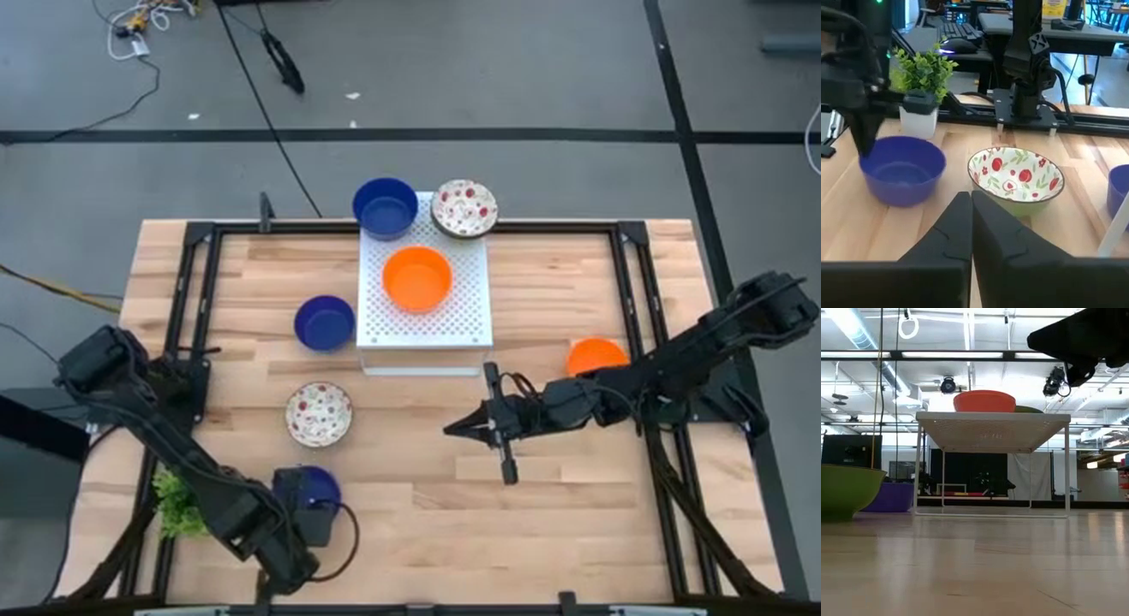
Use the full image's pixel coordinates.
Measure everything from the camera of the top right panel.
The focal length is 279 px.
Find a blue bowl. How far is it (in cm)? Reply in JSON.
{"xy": [902, 169], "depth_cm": 43.6}
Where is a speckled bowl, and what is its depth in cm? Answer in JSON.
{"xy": [1014, 175], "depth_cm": 39.9}
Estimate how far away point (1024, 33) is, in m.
0.49
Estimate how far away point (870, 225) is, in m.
0.34
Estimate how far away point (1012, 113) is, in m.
0.58
